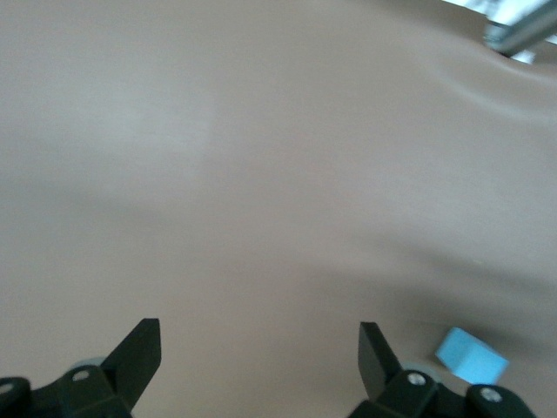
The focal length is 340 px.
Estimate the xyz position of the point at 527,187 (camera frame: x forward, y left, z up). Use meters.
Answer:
(0.544, -0.402, 0.041)

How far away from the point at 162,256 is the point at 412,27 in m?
0.545

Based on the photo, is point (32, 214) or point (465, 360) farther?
point (32, 214)

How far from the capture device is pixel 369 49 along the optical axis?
20.76 inches

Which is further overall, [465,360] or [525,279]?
[525,279]

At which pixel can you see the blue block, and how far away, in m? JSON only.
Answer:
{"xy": [470, 354], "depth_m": 0.515}

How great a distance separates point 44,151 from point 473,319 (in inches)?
30.14

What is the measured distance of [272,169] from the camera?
21.54 inches

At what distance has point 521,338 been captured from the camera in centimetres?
56.8

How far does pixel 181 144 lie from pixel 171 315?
0.946 feet

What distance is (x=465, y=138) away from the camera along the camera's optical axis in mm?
538

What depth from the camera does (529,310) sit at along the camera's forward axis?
56.4cm

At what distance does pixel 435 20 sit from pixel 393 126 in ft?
0.573

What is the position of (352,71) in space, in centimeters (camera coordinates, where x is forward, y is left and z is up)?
(53.1, -11.3, 22.3)

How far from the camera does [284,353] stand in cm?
57.6

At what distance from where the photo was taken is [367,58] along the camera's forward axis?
529 mm

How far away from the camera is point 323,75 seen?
53.2 cm
